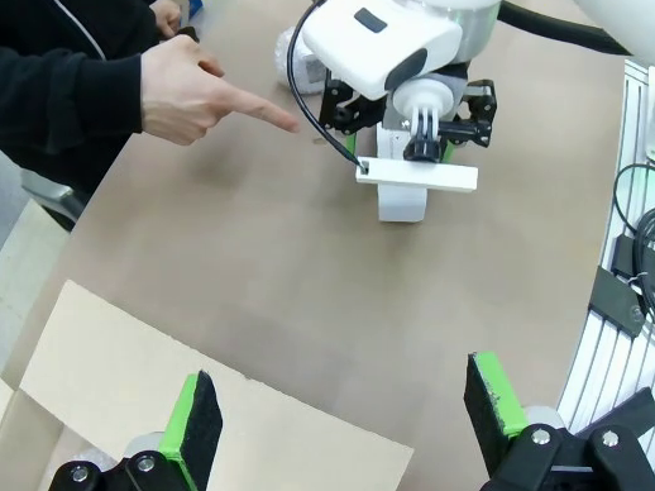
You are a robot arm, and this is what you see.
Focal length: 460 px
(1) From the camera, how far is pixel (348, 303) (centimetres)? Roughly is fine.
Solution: 47cm
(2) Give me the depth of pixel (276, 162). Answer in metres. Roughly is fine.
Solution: 0.53m
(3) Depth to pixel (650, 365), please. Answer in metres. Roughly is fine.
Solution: 0.55m
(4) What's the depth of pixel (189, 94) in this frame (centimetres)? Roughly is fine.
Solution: 39cm
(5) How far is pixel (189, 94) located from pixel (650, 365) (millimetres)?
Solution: 703mm
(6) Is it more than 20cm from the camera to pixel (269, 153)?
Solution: yes
